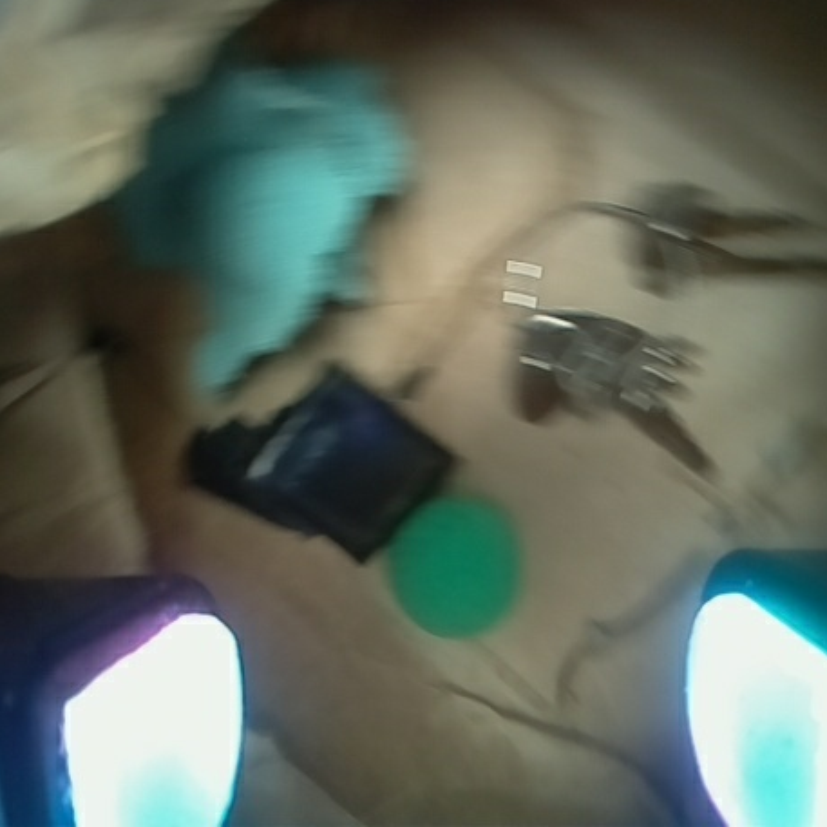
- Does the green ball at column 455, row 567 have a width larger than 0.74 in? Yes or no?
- yes
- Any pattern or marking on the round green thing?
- No, it looks like a plain, uniform green with no visible markings.
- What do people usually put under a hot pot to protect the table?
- A trivet
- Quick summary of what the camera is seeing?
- A blurry view between two brightly lit gripper fingers of a pale, creased surface holding a round green object, a dark squarish item, a crumpled teal item, and some shiny dark objects.
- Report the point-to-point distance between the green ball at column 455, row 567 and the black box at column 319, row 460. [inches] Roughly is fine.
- 2 in
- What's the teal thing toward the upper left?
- It looks like a crumpled piece of teal cloth or similar soft material, though it's blurry.
